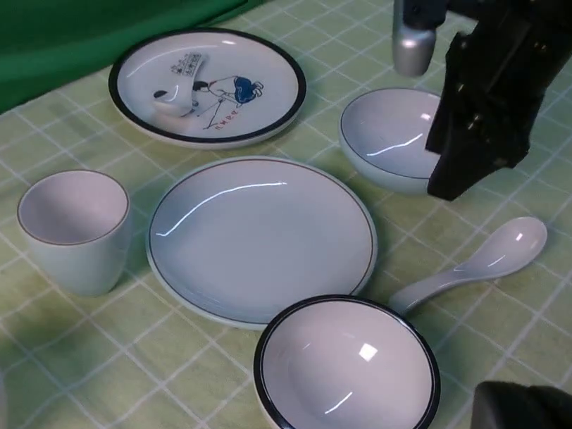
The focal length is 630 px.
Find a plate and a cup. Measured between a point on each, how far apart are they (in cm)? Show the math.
Plate: at (261, 233), depth ≈ 51.6 cm
Cup: at (73, 212), depth ≈ 45.8 cm
Difference across the image ≈ 13.3 cm
Depth difference = 51.6 − 45.8 = 5.8 cm
Straight-line distance = √(difference across the image² + depth difference²) = √(13.3² + 5.8²) = 14.5 cm
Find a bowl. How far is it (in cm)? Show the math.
Pixel: (346, 367)
Edges: (255, 381), (439, 381)
Span in the image = 439 − 255 = 184 px
True span ≈ 11.1 cm
Depth = focal length × true span ÷ span in the image = 630 × 11.1 ÷ 184 = 38.0 cm
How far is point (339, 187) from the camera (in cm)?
53.9
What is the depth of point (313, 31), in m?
0.734
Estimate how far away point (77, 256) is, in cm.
41.1
